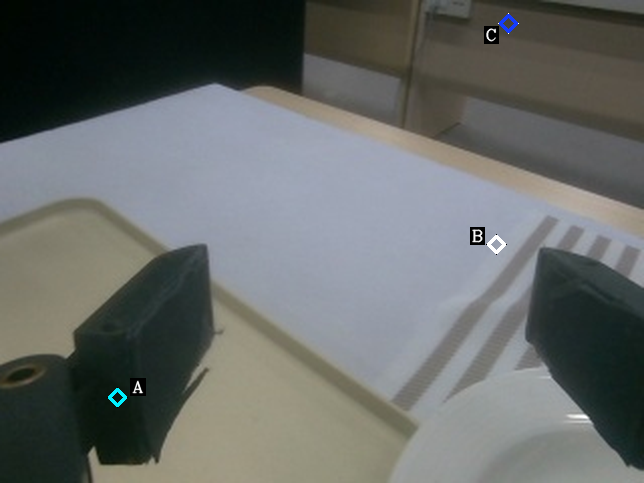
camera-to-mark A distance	6 centimeters
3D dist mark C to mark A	143 centimeters
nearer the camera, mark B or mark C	mark B
